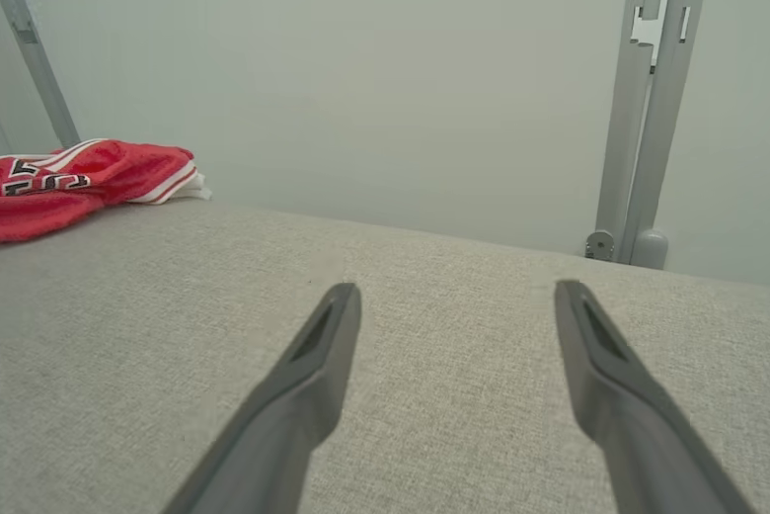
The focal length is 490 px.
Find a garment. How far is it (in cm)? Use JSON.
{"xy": [22, 195], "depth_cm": 39.8}
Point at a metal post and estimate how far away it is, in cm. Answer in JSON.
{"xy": [650, 90], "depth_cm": 55.0}
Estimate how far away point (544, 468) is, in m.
0.198
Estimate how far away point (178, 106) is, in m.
0.799
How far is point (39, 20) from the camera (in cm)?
80.7
